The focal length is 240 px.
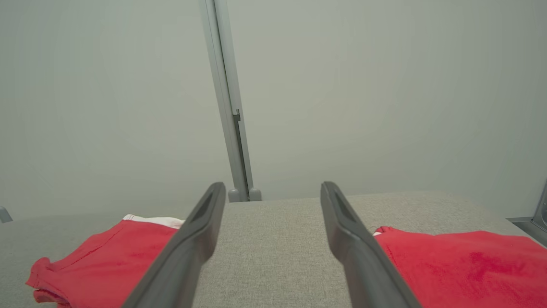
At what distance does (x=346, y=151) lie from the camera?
732 millimetres

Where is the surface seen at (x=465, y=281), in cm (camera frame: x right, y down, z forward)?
(17.8, 11.9, 21.1)

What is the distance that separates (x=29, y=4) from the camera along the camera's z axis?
63.0 cm

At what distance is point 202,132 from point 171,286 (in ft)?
2.342

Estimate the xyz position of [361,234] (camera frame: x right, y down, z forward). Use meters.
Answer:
(0.029, 0.026, 0.077)

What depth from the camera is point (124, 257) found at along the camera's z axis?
279 mm

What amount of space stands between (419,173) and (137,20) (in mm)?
928

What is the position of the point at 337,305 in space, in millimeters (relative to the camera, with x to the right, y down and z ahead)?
(65, 154, 232)

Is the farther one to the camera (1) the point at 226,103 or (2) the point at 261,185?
(2) the point at 261,185

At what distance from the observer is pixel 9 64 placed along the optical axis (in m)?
0.686

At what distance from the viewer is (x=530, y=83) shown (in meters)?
0.630

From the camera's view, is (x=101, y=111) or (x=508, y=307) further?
(x=101, y=111)

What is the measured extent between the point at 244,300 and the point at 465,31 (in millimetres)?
782

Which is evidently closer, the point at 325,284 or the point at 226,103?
the point at 325,284

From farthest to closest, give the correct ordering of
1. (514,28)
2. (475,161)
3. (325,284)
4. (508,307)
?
1. (475,161)
2. (514,28)
3. (325,284)
4. (508,307)

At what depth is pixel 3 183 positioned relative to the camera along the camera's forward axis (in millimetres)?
843

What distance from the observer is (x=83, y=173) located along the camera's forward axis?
2.654 ft

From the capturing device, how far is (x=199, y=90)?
0.695m

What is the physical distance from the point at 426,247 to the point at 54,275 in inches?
15.19

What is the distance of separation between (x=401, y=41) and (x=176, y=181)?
2.578 feet

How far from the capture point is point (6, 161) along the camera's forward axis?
807mm

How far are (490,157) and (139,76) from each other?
1067 millimetres

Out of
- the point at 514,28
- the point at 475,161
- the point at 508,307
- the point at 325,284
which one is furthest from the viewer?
the point at 475,161
